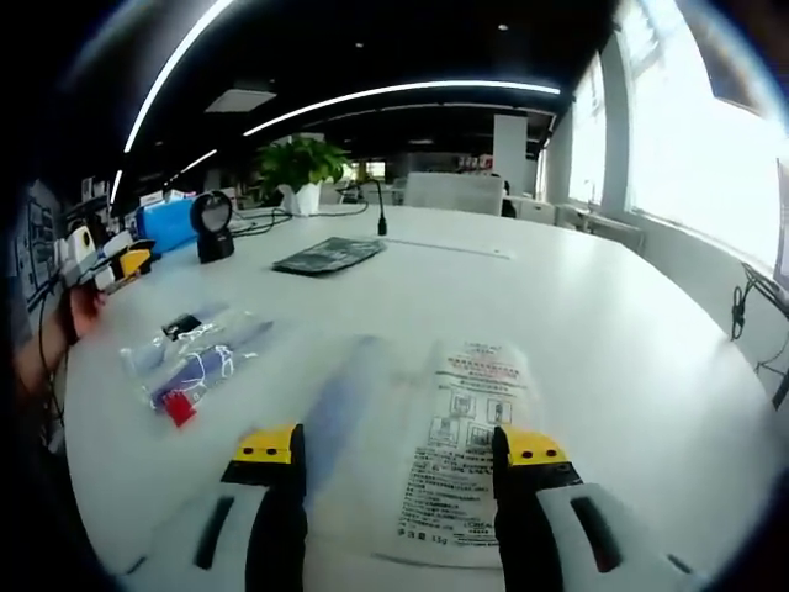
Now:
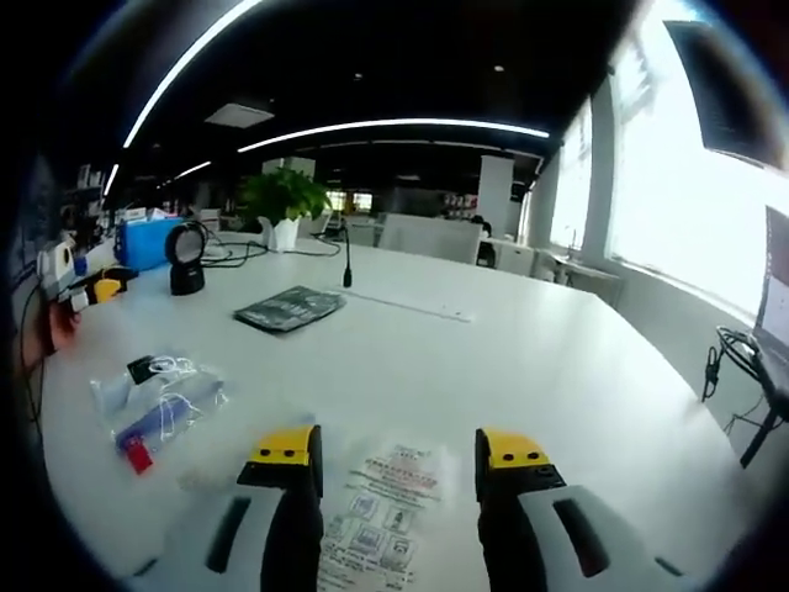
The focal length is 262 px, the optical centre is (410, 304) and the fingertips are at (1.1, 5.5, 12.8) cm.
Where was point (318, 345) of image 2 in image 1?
[365, 283]
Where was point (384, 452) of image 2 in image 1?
[461, 349]
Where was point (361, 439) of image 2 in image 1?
[435, 343]
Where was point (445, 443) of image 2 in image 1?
[511, 342]
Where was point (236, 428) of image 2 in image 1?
[291, 361]
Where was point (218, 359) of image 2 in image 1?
[264, 305]
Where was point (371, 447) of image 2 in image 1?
[447, 348]
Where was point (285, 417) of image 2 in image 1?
[342, 345]
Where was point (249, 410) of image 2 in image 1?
[304, 343]
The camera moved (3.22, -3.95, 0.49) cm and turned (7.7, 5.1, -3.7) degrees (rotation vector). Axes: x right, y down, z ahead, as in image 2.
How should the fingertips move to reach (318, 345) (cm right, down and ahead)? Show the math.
Same point in image 1: (365, 283)
Lens distortion: too large to triangulate
Depth ~ 29.5 cm
Right of the camera ~ -10.9 cm
Down from the camera ~ 5.0 cm
From the fingertips = (right, down, depth) - fingertips = (-10.9, 5.0, 29.5) - (1.1, 5.5, 12.8) = (-12.0, -0.5, 16.7) cm
Is that point where the fingertips would close? no
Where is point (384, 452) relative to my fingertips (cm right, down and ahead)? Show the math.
Same point in image 1: (461, 349)
Lens distortion: too large to triangulate
Depth ~ 16.5 cm
Right of the camera ~ -1.9 cm
Down from the camera ~ 10.6 cm
From the fingertips = (right, down, depth) - fingertips = (-1.9, 10.6, 16.5) - (1.1, 5.5, 12.8) = (-3.0, 5.1, 3.7) cm
Is that point where the fingertips would close? no
